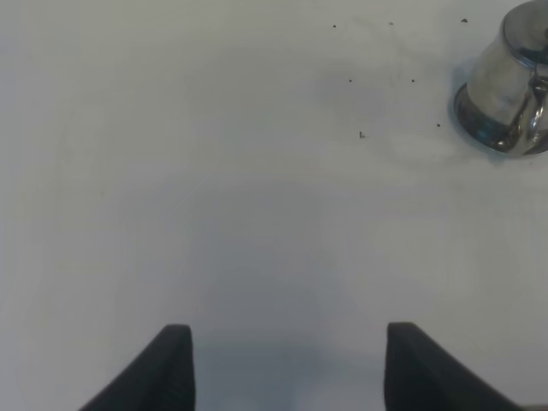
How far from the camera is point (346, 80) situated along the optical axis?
1.643 feet

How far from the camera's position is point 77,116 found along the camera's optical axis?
18.97 inches

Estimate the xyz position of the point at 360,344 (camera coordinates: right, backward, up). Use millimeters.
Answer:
(62, -367, -99)

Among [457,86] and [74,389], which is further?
[457,86]

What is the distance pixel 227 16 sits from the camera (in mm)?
550

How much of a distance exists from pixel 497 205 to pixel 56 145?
1.245ft

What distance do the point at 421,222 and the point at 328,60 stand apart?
7.64 inches

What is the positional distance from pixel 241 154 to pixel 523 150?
23.7 cm

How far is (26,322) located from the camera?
38.1 centimetres

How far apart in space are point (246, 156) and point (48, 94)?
0.203 meters

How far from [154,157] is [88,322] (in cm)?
15.1

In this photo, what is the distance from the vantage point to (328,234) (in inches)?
16.28

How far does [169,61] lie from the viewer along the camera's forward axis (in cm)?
51.7

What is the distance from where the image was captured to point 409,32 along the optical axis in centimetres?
53.2

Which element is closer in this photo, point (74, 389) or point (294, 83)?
point (74, 389)

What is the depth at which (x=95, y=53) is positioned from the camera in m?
0.524

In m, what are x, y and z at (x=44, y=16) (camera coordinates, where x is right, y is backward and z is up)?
(-0.242, -0.556, 0.198)

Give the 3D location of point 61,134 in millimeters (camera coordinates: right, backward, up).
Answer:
(-190, -471, 62)

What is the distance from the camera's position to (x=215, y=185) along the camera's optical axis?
440 mm

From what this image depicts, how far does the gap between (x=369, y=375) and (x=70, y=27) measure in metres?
0.448
